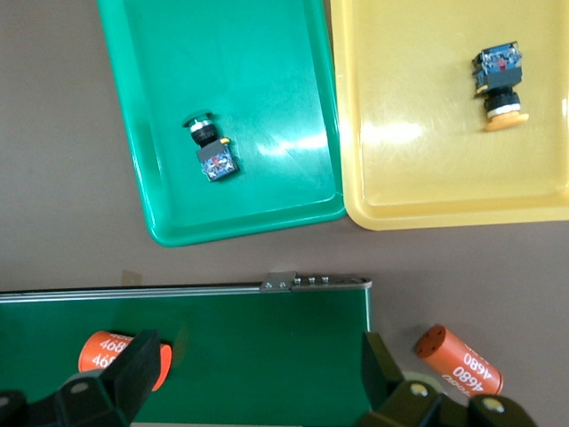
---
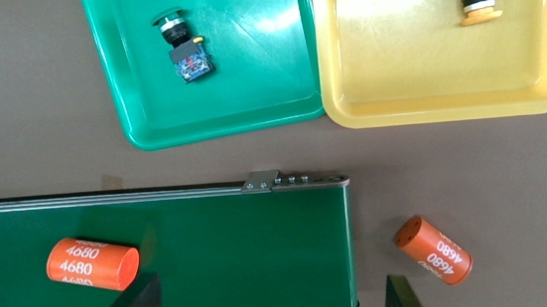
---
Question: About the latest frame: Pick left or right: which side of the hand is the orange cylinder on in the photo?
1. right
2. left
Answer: 2

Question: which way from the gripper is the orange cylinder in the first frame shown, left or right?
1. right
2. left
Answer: 1

